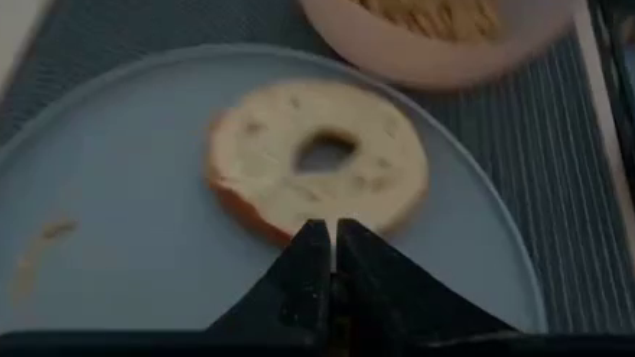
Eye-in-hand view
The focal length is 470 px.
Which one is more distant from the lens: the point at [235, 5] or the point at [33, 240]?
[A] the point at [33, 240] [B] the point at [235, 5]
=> [B]
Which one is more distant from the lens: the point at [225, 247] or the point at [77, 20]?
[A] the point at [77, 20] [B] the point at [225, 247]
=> [A]
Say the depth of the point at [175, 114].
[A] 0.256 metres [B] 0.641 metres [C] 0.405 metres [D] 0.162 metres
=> [A]
